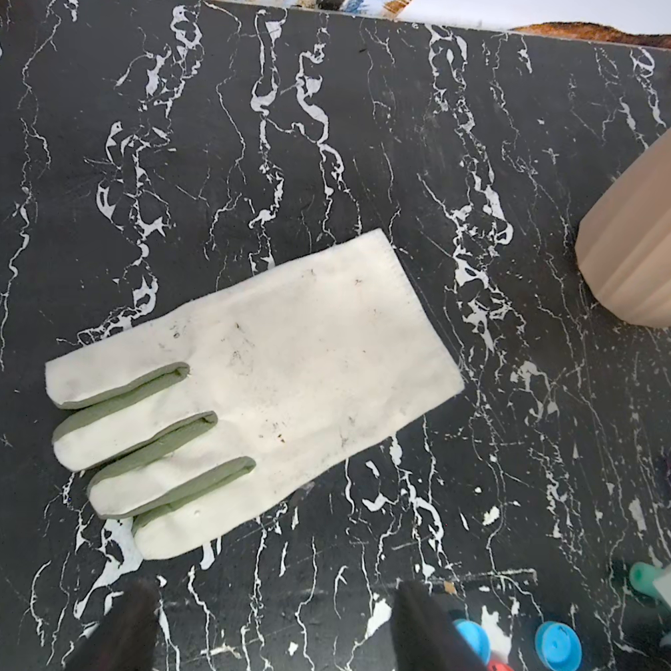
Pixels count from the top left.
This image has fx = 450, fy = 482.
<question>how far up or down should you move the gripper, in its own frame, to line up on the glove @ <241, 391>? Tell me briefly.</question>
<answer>You'd move 6.3cm down.</answer>
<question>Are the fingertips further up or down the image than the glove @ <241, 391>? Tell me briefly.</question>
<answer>The fingertips are further down in the image.</answer>
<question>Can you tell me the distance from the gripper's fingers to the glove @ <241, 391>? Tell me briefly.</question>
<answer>19.6cm.</answer>
